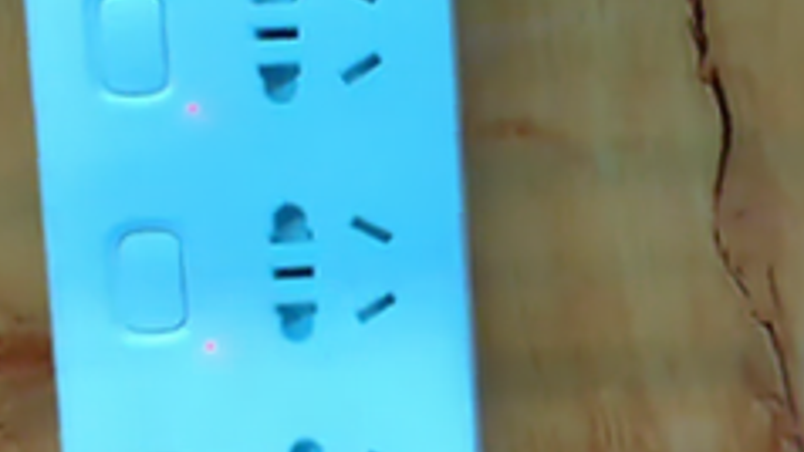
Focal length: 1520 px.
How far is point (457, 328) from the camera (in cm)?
27.0
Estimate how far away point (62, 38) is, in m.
0.26
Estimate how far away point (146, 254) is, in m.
0.27
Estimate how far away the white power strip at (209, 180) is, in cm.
26.4
